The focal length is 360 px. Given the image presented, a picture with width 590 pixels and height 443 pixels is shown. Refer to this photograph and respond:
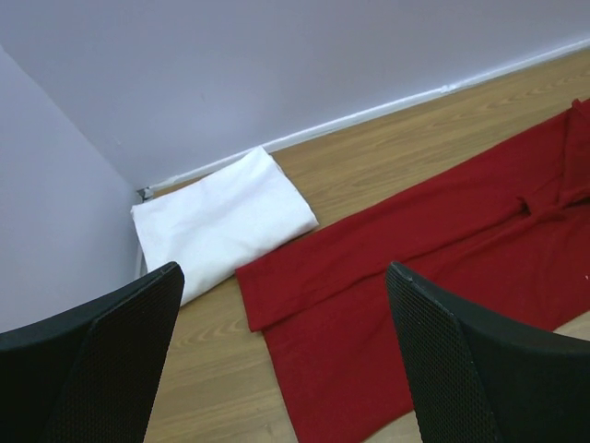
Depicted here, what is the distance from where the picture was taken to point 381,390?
14.73 inches

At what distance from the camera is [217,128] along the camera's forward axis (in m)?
0.646

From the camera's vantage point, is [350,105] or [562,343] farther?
[350,105]

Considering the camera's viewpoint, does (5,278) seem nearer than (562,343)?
No

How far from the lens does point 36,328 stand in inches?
3.28

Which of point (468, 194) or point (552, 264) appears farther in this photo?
point (468, 194)

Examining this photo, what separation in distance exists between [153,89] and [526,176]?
56.6 centimetres

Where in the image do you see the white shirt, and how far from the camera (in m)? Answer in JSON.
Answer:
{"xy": [221, 221], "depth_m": 0.533}

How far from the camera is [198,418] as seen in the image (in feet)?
1.347

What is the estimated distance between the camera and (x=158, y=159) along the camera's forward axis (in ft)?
2.206

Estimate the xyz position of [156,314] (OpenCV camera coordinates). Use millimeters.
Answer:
(-48, 30, 122)

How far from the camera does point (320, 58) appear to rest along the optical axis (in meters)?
0.579

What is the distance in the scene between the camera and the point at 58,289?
451mm

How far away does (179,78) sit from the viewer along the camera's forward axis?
1.856 feet

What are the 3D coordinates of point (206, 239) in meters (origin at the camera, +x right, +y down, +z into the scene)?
(-0.132, 0.019, 0.520)

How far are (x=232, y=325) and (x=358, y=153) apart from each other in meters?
0.338

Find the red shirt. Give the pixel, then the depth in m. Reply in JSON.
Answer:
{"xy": [470, 275], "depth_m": 0.422}

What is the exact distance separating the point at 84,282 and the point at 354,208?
0.397m

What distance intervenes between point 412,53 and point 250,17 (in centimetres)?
27.3
